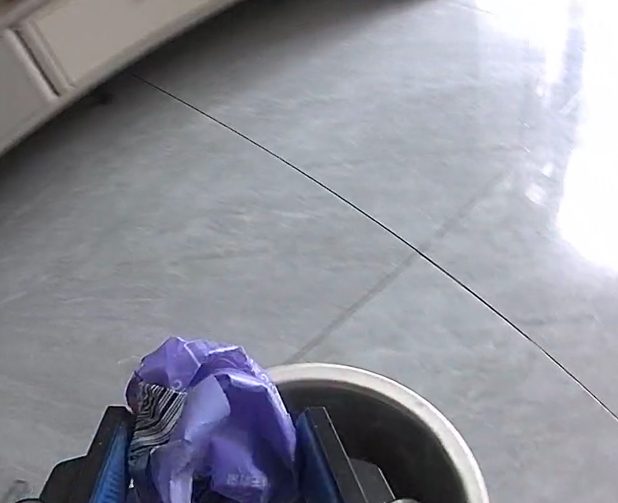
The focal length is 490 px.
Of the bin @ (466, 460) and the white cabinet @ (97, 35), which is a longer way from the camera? The white cabinet
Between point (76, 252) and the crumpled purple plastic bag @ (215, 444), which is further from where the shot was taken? Point (76, 252)
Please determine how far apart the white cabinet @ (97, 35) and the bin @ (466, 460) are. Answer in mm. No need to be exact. 1162 millimeters
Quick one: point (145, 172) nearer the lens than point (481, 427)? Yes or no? No
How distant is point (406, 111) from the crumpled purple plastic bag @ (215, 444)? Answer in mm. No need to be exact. 932 millimeters
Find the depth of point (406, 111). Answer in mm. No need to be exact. 943 millimeters
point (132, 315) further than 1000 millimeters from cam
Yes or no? No
